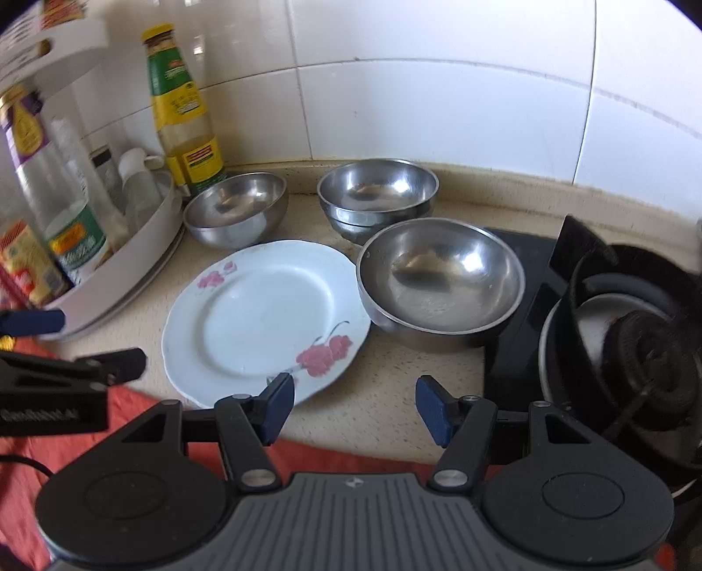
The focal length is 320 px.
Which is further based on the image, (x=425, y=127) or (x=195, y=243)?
(x=195, y=243)

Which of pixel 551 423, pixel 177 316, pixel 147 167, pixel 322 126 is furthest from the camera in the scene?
pixel 147 167

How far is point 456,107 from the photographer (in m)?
0.29

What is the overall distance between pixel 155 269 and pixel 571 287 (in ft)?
1.29

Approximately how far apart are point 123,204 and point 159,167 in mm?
100

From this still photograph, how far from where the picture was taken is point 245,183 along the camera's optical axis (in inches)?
13.59

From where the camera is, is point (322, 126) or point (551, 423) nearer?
point (551, 423)

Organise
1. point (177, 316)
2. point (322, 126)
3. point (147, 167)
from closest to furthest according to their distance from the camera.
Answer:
point (177, 316) < point (322, 126) < point (147, 167)

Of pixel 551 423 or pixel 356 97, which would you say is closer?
pixel 551 423

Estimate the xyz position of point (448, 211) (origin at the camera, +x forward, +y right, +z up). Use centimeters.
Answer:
(34.8, 10.6, 10.4)

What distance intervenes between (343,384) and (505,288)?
13.0 centimetres

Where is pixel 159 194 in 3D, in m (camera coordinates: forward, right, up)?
(0.335, -0.239, 0.135)

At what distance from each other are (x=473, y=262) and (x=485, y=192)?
0.517 ft

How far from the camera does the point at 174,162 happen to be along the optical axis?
1.055ft

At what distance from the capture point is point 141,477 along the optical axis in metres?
0.05

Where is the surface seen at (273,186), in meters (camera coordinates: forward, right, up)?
(0.333, -0.088, 0.128)

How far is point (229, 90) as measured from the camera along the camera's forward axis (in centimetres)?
32.3

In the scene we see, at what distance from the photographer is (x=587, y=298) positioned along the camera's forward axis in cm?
22.8

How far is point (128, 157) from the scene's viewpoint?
15.00 inches

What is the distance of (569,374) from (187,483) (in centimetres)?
19.5

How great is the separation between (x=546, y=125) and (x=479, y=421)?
34.6 centimetres

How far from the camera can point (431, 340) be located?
0.19 m

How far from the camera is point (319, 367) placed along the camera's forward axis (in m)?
0.21
